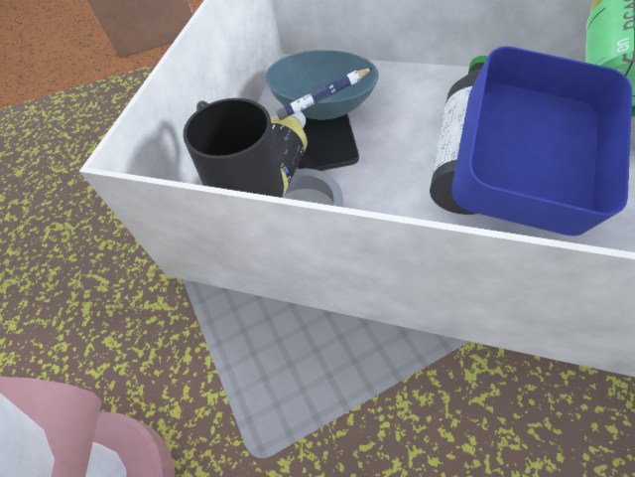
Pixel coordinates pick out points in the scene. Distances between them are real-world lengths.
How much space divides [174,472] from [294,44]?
572mm

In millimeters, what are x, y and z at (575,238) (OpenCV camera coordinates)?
(262, -1, 448)

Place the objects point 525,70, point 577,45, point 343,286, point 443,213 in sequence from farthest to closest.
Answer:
1. point 577,45
2. point 443,213
3. point 525,70
4. point 343,286

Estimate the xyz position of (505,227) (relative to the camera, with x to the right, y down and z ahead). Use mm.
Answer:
(198, -12, 464)

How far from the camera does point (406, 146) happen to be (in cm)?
54.3

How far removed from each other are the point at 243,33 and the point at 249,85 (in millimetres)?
65

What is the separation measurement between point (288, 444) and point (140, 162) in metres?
0.282

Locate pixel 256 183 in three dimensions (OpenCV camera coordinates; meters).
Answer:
(-0.051, -0.046, 0.369)

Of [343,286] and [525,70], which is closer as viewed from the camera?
[343,286]

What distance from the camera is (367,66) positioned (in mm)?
570

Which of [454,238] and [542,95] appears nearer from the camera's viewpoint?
[454,238]

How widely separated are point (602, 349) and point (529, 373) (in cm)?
6.2

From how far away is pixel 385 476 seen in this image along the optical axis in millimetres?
354

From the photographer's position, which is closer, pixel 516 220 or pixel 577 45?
pixel 516 220

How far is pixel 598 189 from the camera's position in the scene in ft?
1.322

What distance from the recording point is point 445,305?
360 mm

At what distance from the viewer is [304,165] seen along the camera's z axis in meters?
0.535

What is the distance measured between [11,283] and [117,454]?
0.270 m

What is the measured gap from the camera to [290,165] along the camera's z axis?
464 millimetres

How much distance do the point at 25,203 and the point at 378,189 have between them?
0.453 metres

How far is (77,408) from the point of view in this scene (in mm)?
276

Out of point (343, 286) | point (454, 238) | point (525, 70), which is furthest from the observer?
point (525, 70)

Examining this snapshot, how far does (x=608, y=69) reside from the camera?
0.401 metres
